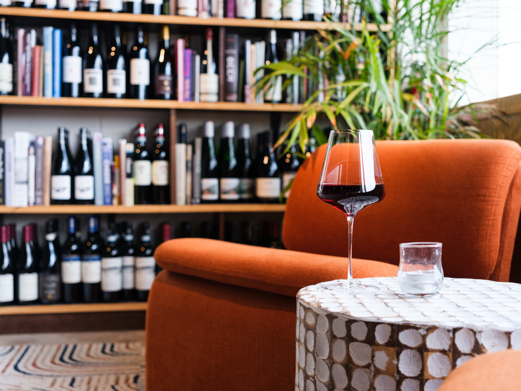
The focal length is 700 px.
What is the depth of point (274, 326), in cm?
159.9
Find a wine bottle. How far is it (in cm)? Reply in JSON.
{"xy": [91, 263], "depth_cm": 242.8}
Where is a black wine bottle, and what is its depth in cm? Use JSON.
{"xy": [50, 265], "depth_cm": 246.1}
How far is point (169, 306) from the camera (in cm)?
178.1
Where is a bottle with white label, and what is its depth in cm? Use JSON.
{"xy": [71, 263], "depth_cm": 241.4}
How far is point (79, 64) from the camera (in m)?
2.426
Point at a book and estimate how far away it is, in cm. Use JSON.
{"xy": [97, 167], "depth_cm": 243.2}
